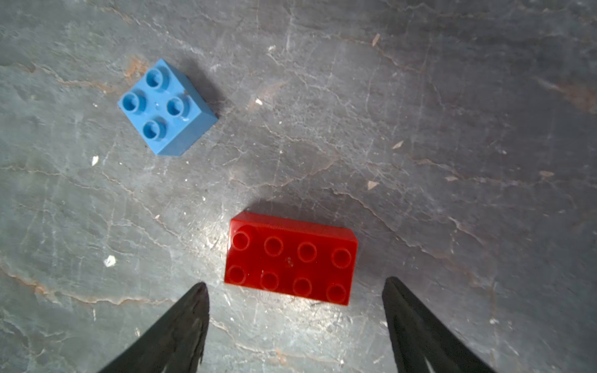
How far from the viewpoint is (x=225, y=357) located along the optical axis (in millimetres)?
130

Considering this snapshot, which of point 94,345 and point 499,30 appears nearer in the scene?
point 499,30

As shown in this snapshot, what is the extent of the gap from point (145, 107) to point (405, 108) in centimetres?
13.6

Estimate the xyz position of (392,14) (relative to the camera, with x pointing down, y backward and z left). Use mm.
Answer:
(-83, -111, -53)

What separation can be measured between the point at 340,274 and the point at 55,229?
179 mm

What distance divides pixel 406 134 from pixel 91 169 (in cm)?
18.9

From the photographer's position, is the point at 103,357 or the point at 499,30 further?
the point at 103,357

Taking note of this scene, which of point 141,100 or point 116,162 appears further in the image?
point 116,162

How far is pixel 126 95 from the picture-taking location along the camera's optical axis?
0.102 m

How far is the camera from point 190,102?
0.103 m

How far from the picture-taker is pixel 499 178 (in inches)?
4.43

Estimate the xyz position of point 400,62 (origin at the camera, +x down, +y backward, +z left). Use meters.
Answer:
(-0.060, -0.113, -0.057)

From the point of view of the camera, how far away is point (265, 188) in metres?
0.122

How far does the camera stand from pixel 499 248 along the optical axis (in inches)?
4.52

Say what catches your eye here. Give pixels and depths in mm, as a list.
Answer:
- red eight-stud brick (291,258): 104 mm
- blue four-stud brick (165,108): 100 mm

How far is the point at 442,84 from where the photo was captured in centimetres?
11.2

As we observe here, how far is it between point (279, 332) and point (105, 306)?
0.372 feet

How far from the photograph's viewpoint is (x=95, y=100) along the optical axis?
0.127 metres
